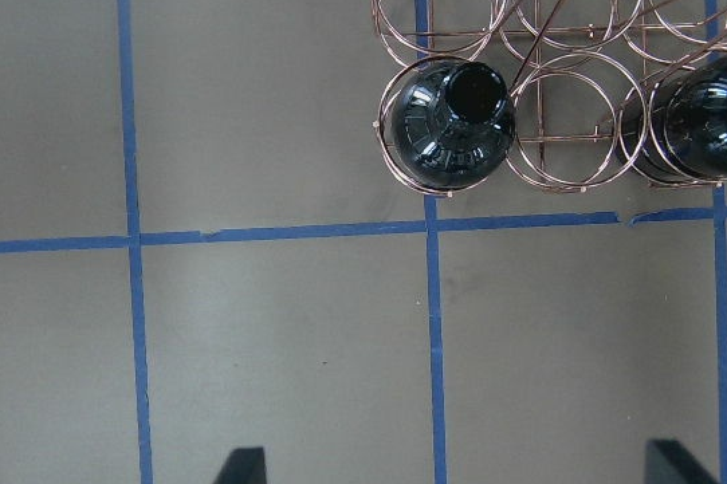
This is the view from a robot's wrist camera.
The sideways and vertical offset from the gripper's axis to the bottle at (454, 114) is 0.8 centimeters to the right and 9.6 centimeters up.
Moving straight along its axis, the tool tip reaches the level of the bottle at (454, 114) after 10.5 centimeters.
